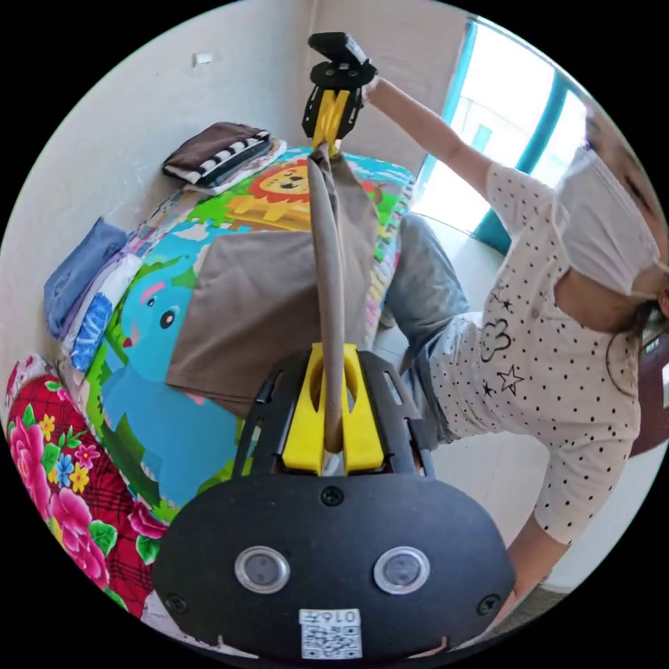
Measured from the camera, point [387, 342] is 114.1 centimetres away.
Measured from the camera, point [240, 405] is 33.1 centimetres away.
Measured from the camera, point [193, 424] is 30.6 centimetres away.
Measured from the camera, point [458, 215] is 171.9 centimetres away.
